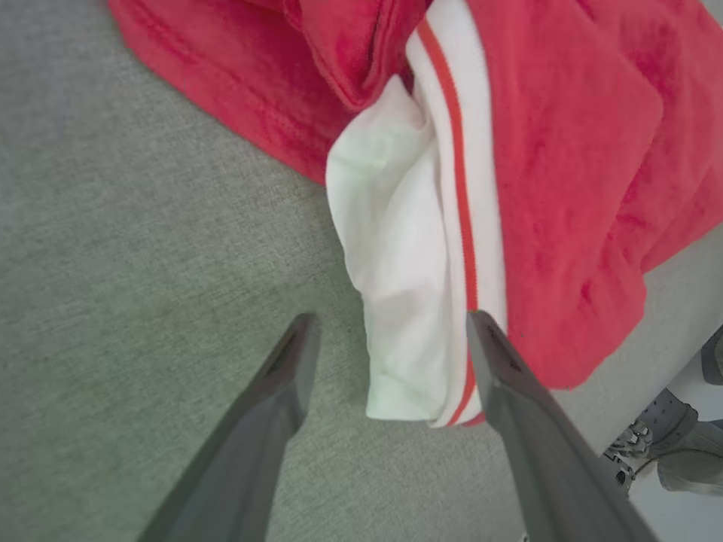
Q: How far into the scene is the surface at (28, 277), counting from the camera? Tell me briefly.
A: Maybe 12.0 centimeters.
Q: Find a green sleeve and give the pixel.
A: I can't tell, because I don't see any green sleeve.
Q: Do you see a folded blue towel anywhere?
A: no
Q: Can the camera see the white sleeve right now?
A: yes
